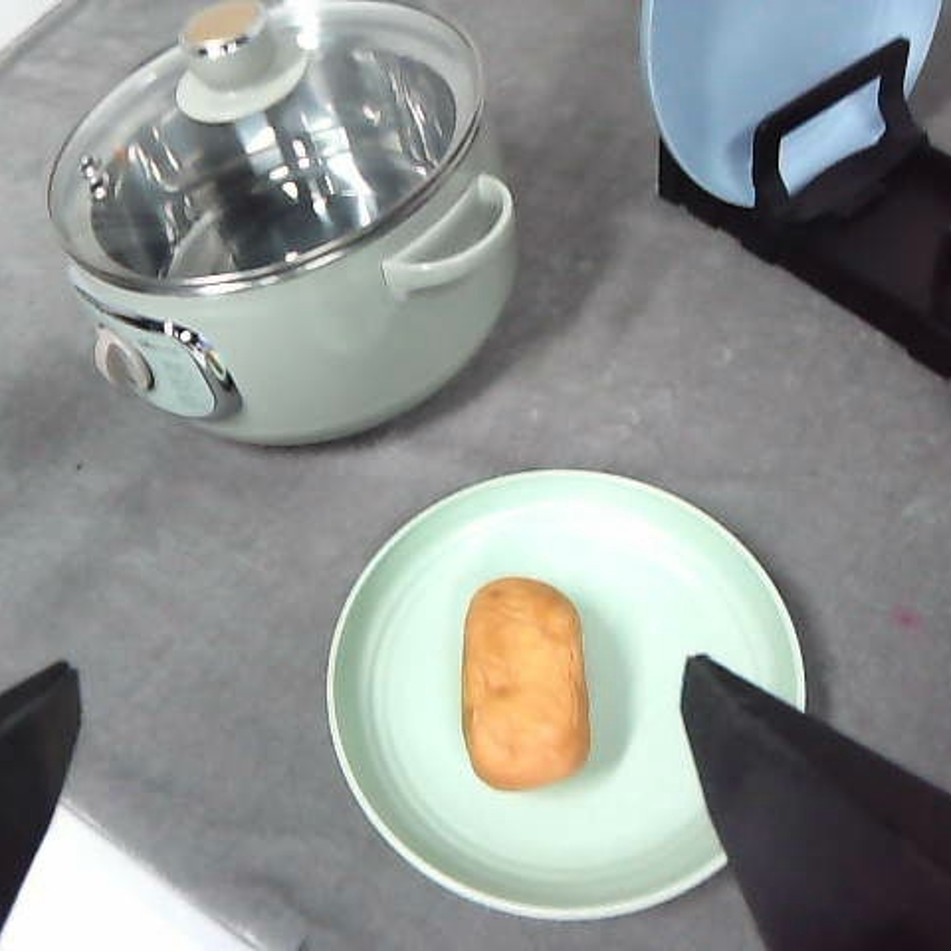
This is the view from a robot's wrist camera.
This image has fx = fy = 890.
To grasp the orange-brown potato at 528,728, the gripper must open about 1.9 inches.
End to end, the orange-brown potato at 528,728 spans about 3.4 inches.
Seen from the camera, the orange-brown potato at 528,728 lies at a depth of 13.7 inches.
